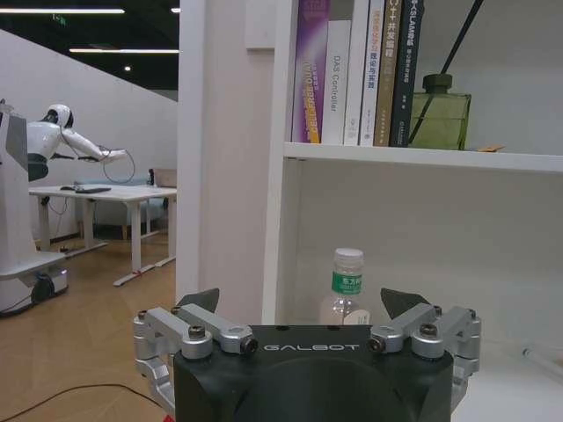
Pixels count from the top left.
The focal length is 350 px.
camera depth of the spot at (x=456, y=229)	64.8 cm
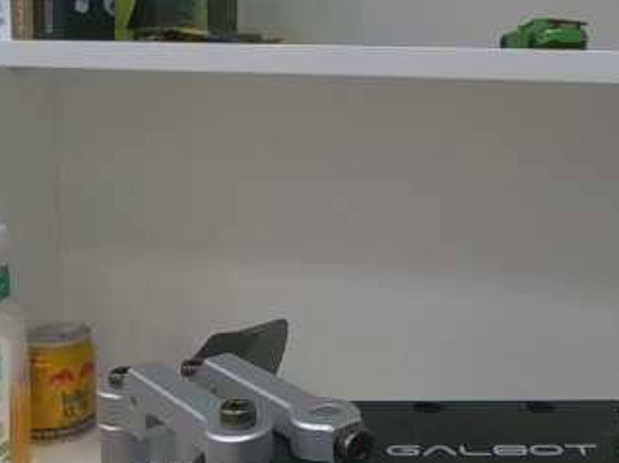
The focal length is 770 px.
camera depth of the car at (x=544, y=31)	47.5 cm
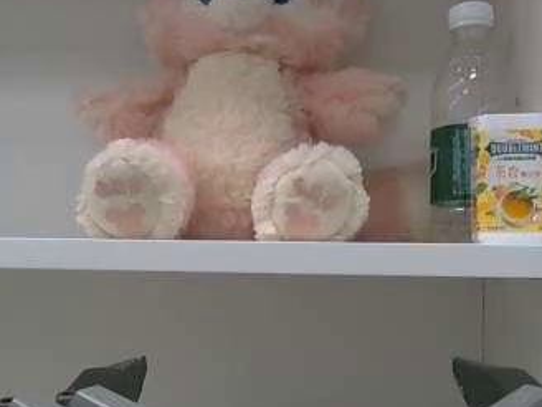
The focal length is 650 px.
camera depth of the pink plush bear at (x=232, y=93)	48.3 cm
